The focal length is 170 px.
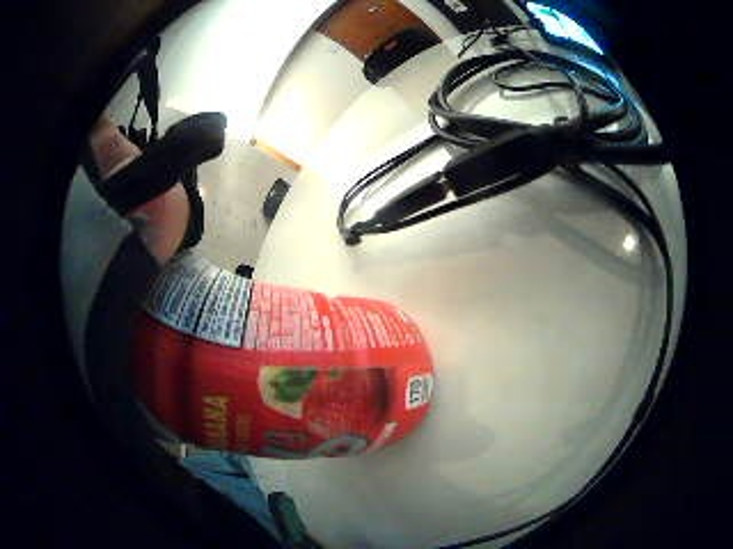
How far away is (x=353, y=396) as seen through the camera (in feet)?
0.15

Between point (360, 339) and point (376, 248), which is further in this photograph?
point (376, 248)

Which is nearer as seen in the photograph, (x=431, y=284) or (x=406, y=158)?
(x=431, y=284)

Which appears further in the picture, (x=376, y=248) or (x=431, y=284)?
(x=376, y=248)

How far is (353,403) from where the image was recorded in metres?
0.04

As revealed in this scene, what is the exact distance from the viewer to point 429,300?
0.08 m

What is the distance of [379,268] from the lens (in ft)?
0.36

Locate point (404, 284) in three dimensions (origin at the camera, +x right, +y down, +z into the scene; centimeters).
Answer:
(1.7, 1.1, 9.0)

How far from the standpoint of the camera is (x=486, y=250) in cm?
6.3

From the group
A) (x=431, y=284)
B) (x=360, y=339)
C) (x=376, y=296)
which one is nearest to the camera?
(x=360, y=339)

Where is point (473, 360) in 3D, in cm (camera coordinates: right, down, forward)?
(3.8, 3.6, 5.3)

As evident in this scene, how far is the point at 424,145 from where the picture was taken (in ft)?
0.35

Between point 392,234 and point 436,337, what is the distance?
6.8 cm

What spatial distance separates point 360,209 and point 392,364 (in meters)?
0.13

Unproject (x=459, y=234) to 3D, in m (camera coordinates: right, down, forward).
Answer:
(0.041, -0.014, 0.076)

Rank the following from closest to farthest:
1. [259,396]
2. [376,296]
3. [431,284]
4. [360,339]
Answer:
1. [259,396]
2. [360,339]
3. [431,284]
4. [376,296]

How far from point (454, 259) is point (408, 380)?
54 mm

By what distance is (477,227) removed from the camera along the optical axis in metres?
0.07

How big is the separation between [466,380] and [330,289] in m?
0.12

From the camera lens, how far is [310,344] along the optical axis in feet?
0.15

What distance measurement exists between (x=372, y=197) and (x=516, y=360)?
0.14 m

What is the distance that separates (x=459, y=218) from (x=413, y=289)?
4.2cm

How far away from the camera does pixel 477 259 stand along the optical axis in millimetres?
66
